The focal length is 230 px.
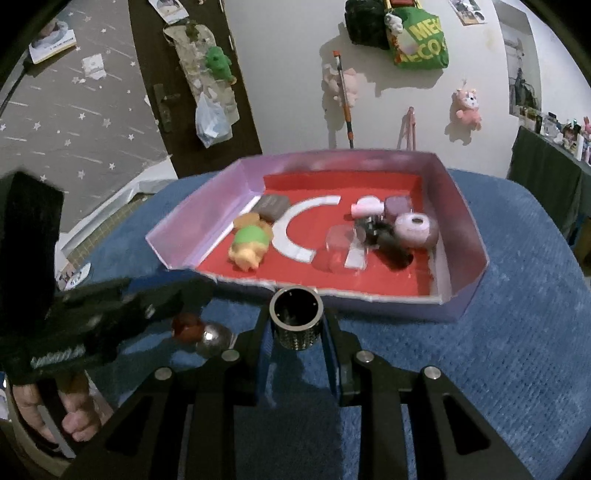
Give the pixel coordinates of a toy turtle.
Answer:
(249, 243)

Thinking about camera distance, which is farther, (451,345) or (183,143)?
(183,143)

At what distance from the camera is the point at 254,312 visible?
0.203 meters

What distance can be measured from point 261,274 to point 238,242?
0.136 ft

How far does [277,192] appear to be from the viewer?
14.69 inches

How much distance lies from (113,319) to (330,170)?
0.326 metres

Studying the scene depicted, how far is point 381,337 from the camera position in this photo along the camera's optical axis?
160 mm

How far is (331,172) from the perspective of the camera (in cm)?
32.3

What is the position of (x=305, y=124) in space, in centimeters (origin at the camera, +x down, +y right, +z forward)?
(-88.2, 6.1, 132.8)

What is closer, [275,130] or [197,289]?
[197,289]

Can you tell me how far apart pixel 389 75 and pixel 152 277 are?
1.448 meters

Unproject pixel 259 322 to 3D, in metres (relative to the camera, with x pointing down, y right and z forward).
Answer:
(0.031, -0.017, 0.102)

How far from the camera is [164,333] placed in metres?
0.202

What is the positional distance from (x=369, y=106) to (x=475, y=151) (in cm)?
74.0

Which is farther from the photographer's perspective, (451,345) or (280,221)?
(280,221)

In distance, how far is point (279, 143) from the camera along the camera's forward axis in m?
1.498

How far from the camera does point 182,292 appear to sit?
0.113 meters

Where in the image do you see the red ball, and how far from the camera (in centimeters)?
(186, 326), 14.3 centimeters

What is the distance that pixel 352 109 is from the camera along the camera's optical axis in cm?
114.8
